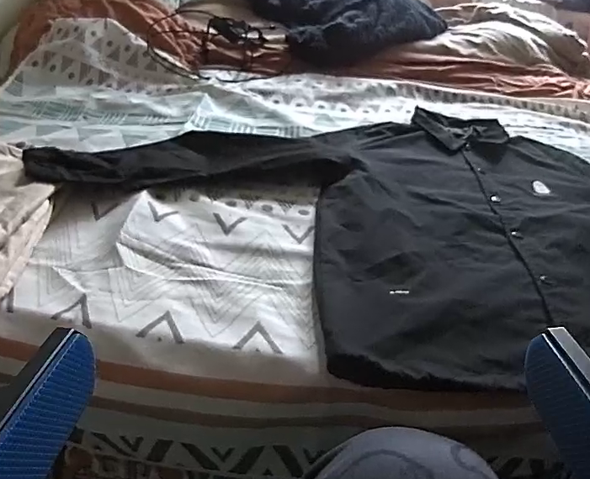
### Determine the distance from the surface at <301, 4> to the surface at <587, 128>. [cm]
82

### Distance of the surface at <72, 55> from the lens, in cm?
96

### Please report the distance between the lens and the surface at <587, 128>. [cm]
101

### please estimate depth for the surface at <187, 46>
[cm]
115

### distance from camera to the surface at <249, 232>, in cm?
57

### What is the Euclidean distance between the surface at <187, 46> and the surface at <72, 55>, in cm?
29

